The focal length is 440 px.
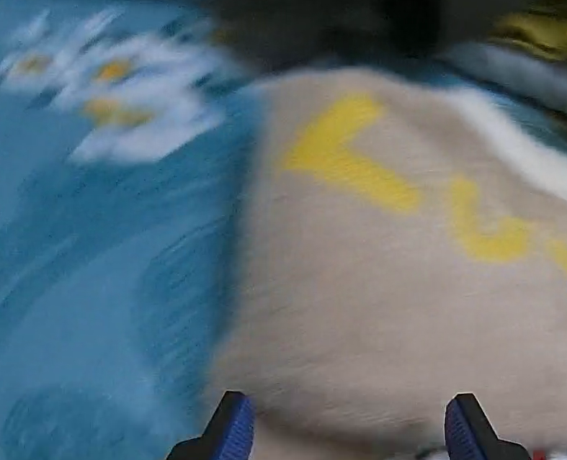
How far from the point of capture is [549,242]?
0.673ft

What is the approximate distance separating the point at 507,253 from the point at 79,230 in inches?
7.95

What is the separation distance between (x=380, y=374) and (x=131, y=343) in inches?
3.92

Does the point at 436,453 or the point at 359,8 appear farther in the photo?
the point at 359,8

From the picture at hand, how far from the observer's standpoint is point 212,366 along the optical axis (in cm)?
16.8

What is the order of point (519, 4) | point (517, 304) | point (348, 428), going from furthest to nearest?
point (519, 4) > point (517, 304) > point (348, 428)

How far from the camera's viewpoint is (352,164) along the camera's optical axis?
18.7cm

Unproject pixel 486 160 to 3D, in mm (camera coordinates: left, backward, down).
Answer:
(-105, -214, -39)

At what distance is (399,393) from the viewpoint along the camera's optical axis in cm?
15.3

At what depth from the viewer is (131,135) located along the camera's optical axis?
8.71 inches

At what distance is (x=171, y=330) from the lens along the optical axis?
0.17 metres

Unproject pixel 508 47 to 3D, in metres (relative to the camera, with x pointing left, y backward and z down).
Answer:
(-0.147, -0.256, -0.130)

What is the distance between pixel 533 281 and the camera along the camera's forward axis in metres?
0.19

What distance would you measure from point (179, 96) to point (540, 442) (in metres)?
0.25

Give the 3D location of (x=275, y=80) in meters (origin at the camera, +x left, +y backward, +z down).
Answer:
(0.006, -0.254, -0.089)

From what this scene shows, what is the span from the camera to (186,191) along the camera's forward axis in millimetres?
208

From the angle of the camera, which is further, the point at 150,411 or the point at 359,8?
the point at 359,8

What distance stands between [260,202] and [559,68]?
9.45 inches

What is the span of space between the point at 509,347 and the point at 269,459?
111 millimetres

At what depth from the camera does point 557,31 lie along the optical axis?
0.804 ft

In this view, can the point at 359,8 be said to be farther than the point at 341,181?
Yes

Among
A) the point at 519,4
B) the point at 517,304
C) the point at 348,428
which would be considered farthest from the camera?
the point at 519,4

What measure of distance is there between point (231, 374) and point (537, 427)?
0.13 metres
